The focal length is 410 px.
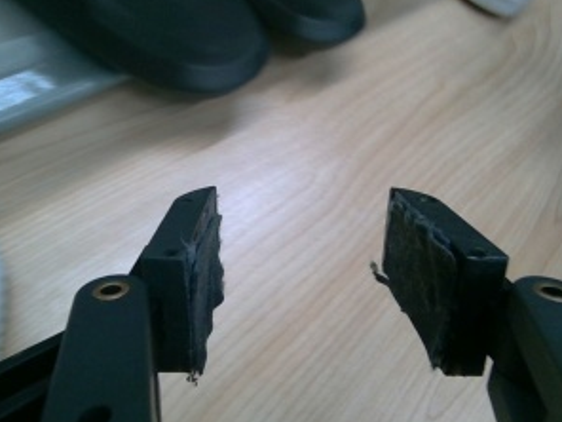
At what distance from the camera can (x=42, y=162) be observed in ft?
0.622

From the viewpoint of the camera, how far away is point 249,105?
0.821 ft

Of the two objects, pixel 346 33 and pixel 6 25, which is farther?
pixel 346 33

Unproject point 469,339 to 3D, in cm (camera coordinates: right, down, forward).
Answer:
(3.6, 2.5, 8.0)

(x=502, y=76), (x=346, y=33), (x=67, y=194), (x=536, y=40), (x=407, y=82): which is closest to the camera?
(x=67, y=194)

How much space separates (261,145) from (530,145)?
0.756 feet

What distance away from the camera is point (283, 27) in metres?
0.243

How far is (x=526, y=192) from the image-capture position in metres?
0.306

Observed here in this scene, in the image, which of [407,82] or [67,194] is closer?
[67,194]

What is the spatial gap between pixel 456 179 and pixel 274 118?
13.2cm

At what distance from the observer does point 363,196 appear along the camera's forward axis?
0.250 m

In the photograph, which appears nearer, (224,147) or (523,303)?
(523,303)

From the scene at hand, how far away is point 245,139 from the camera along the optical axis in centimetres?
23.8

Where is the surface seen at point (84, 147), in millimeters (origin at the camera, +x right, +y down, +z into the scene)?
(-98, -32, 200)

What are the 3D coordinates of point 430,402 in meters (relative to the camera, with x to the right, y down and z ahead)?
(0.074, 0.095, 0.206)

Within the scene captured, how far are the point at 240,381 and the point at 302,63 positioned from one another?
0.206 meters

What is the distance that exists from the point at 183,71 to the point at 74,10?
6.0 cm

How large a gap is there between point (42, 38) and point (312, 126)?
157 mm

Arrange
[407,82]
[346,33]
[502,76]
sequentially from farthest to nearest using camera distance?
[502,76]
[407,82]
[346,33]

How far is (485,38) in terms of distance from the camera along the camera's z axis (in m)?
0.384

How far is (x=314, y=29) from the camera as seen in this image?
24.5cm

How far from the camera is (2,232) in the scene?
0.170 meters

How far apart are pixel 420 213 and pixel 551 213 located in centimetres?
26.9
